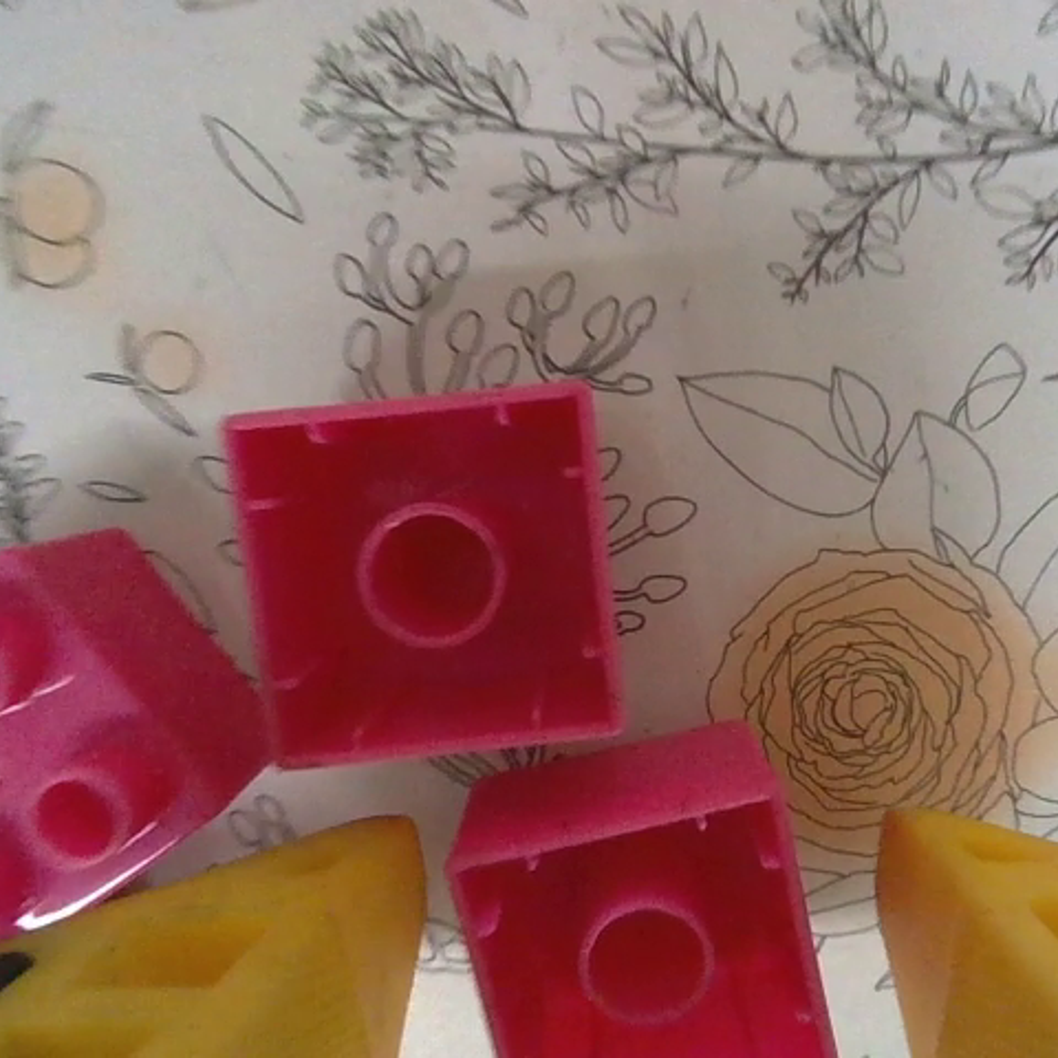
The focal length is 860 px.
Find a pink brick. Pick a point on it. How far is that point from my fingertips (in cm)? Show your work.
Where the fingertips would meet: pixel (652, 856), depth ≈ 9.3 cm
Pink brick: pixel (635, 948), depth ≈ 8.4 cm
Ahead = object depth - fingertip depth = 8.4 - 9.3 = -0.9 cm
Right of the fingertips ≈ -0.2 cm
Down from the fingertips ≈ 0.6 cm
Total distance = √(ahead² + right² + down²) = √((-0.9)² + (-0.2)² + 0.6²) = 1.1 cm
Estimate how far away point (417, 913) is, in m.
0.091
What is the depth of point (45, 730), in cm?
7.7
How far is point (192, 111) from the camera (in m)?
0.091
